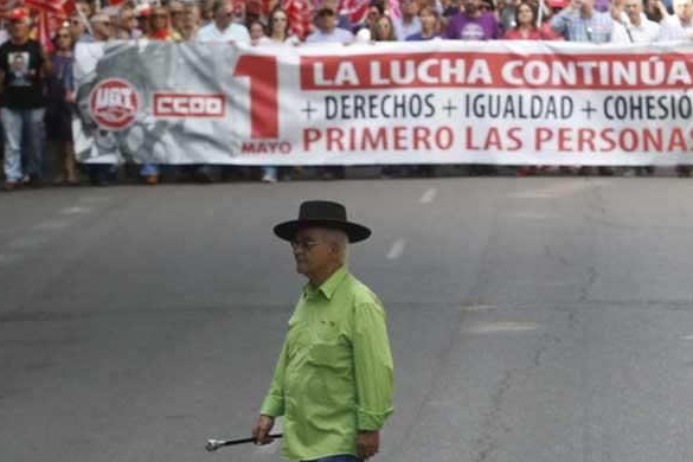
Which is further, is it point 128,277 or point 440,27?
point 440,27

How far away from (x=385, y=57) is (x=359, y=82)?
38 centimetres

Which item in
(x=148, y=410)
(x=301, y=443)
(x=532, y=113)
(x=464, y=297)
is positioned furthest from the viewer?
(x=532, y=113)

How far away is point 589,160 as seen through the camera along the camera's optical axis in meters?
25.4

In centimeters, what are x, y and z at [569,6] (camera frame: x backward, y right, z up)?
(-2856, 253, 255)

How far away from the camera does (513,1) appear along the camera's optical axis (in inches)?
1344

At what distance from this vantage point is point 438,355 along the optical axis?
14.6 metres

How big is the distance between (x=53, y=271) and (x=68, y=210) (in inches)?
172

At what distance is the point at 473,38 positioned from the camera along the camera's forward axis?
2717 cm

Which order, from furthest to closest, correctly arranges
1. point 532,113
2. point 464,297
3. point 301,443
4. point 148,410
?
point 532,113 > point 464,297 > point 148,410 > point 301,443

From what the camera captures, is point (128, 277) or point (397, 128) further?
point (397, 128)

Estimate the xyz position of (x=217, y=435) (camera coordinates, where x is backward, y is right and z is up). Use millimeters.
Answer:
(-12595, -649, -1027)

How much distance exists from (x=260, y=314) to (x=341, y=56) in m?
9.84

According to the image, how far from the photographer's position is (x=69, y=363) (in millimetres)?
14939

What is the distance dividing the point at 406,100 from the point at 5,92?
4.13 meters

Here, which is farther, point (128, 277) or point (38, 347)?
point (128, 277)

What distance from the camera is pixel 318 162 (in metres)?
25.8

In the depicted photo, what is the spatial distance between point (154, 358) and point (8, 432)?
7.27 feet

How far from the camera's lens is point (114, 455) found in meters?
12.1

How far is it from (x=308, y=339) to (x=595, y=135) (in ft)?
56.3

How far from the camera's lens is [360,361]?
8539mm

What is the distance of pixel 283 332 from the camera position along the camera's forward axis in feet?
51.8

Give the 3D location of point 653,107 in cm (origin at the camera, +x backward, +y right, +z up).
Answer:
(-2556, 313, 126)
